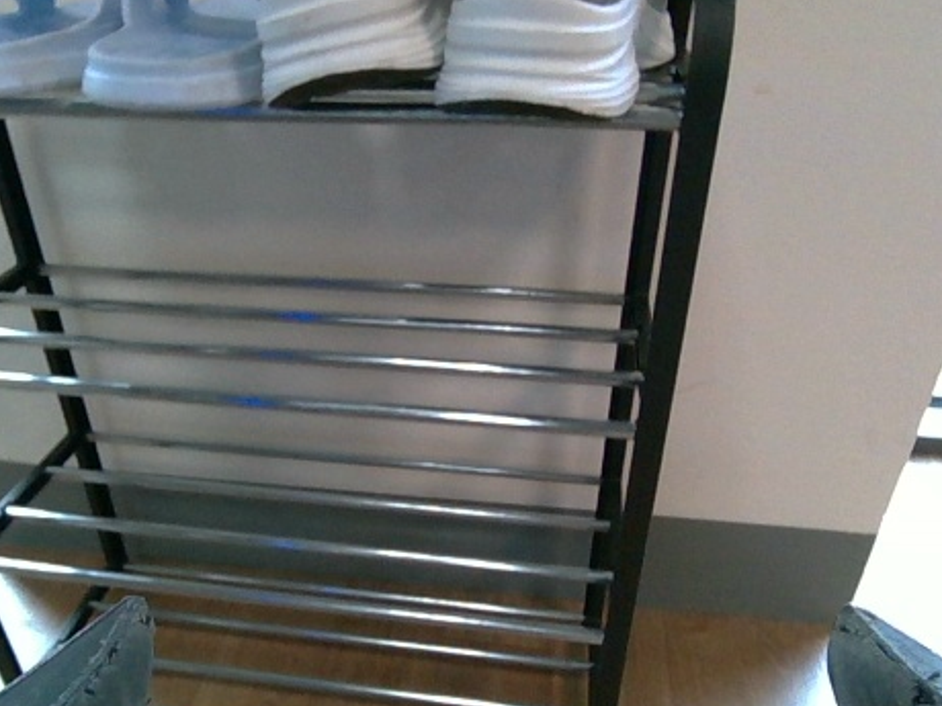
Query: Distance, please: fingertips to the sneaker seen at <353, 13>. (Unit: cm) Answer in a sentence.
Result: The sneaker seen at <353, 13> sits 35.2 cm from the gripper's fingertips.
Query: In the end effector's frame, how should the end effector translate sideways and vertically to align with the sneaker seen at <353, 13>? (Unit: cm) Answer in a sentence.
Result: The sideways and vertical offset from the gripper's axis to the sneaker seen at <353, 13> is 4.2 cm left and 5.5 cm up.
